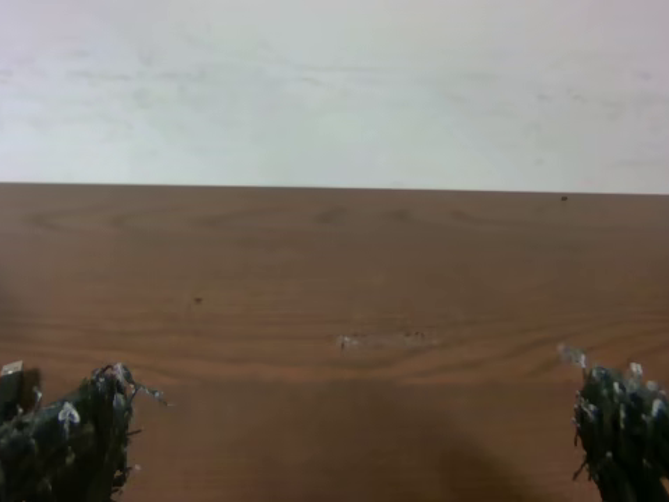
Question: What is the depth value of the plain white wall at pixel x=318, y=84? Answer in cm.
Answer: About 55.1 cm.

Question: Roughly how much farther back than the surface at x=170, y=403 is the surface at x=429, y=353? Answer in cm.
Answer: About 4.8 cm.

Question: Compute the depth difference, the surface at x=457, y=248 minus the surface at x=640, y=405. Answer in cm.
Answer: About 41.4 cm.

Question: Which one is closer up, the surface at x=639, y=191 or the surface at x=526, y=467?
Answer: The surface at x=526, y=467.

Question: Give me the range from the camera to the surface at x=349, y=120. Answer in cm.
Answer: About 57.4 cm.

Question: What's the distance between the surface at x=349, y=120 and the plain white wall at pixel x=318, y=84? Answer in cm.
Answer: About 5.8 cm.

